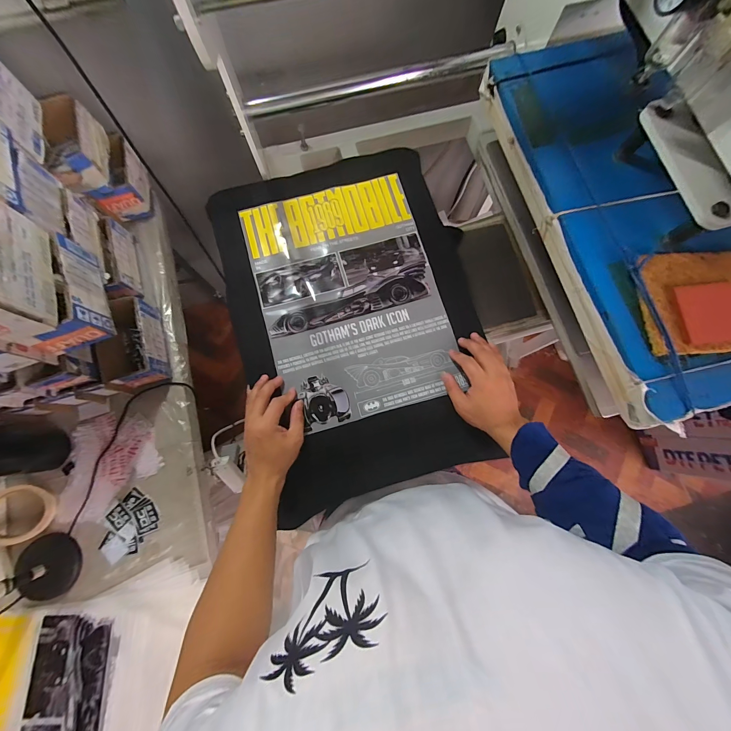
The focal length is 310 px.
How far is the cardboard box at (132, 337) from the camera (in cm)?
62.1
